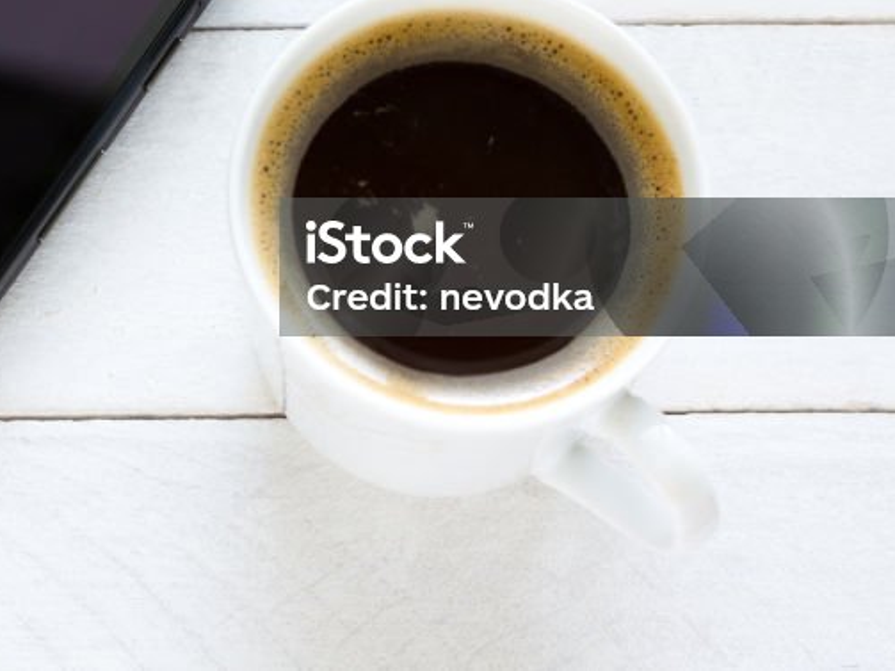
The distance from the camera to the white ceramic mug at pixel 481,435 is 34 cm.
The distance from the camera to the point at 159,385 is 39 cm.
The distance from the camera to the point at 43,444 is 39 cm.
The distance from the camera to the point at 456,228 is 37 cm.
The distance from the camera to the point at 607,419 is 34 cm.
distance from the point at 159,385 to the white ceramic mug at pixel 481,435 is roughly 6 cm
